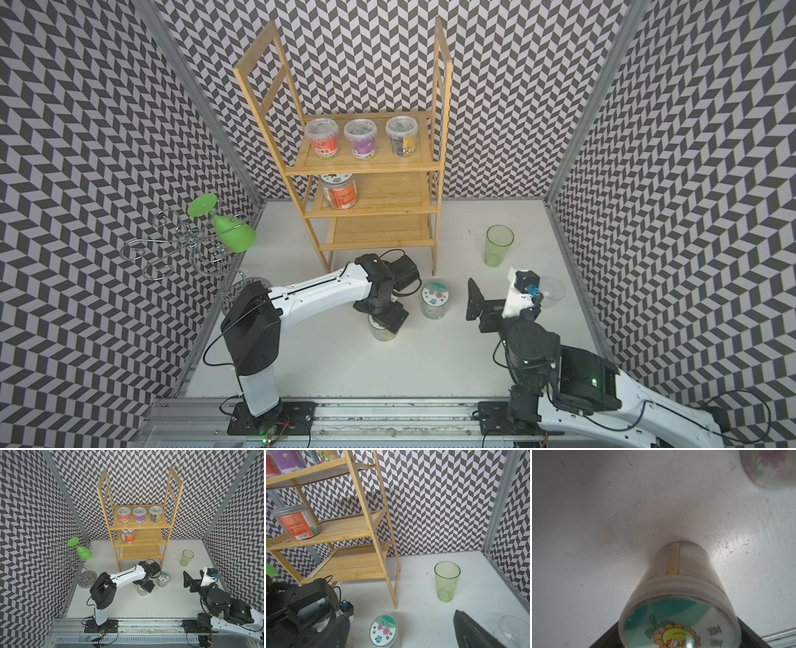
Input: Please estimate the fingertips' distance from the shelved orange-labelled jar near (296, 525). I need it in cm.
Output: 37.6 centimetres
